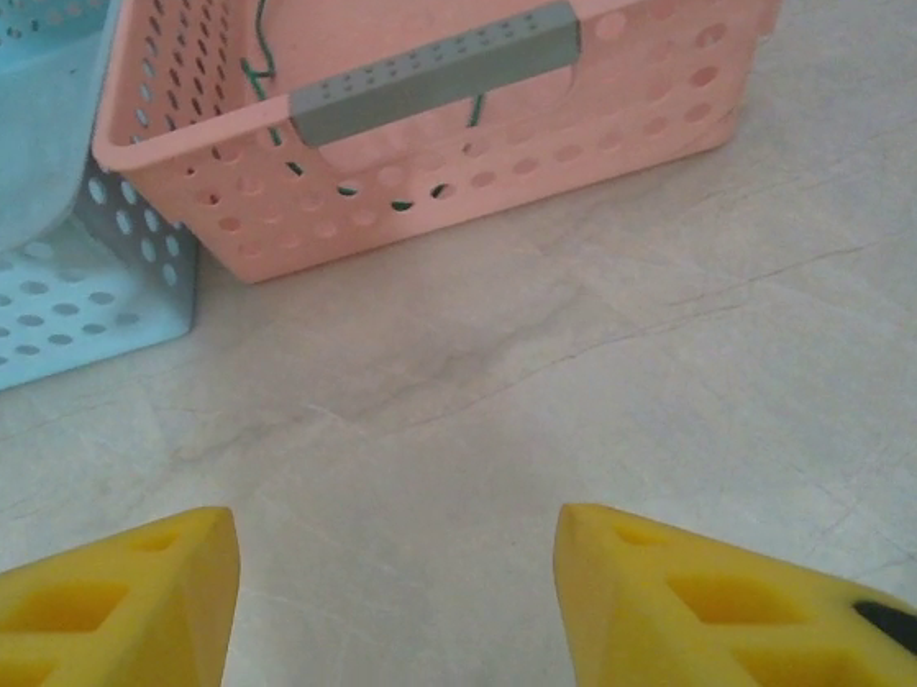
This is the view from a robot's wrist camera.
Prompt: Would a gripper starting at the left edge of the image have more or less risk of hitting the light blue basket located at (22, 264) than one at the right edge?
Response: more

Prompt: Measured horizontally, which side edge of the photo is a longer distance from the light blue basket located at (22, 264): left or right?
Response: right

